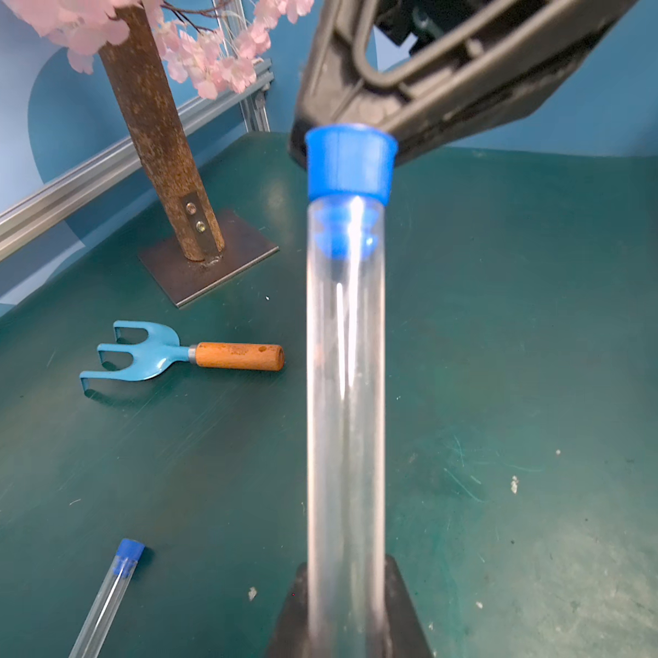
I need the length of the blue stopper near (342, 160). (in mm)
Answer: 15 mm
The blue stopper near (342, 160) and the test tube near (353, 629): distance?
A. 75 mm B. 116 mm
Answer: A.
